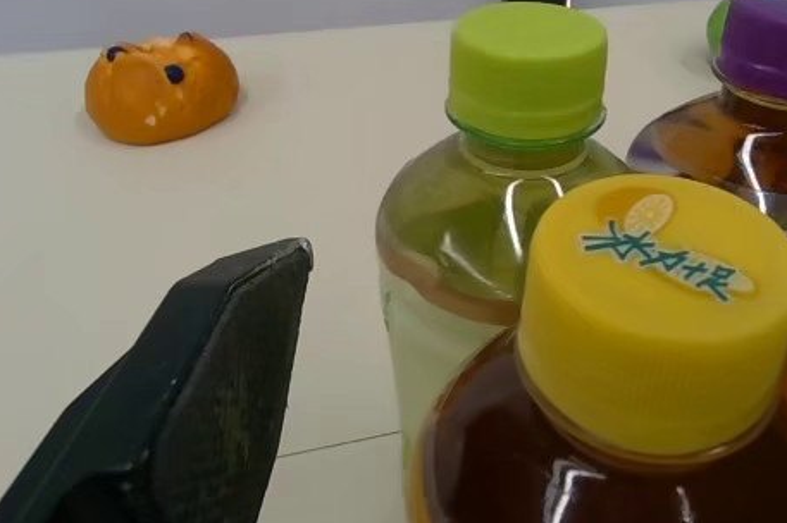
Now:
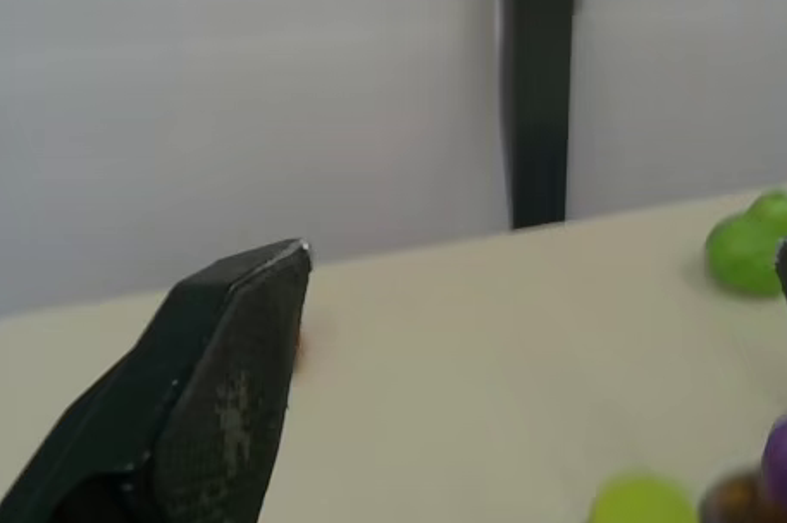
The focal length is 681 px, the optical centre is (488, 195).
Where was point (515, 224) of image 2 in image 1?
hidden
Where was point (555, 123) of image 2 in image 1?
out of view
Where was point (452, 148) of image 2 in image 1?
out of view
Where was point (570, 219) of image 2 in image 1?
hidden
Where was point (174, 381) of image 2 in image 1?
on the gripper
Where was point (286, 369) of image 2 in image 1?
on the gripper
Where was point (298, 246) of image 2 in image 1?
on the gripper
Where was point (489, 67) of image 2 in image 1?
out of view
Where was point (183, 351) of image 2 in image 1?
on the gripper
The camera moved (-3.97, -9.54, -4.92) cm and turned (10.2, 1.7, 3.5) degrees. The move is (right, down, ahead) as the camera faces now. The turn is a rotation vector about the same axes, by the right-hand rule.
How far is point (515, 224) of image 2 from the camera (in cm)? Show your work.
Match in image 1: hidden, so can't triangulate
Depth by eye ≈ 81.6 cm
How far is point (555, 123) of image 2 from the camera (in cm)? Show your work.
Match in image 1: out of view, so can't triangulate
Depth by eye ≈ 77.6 cm
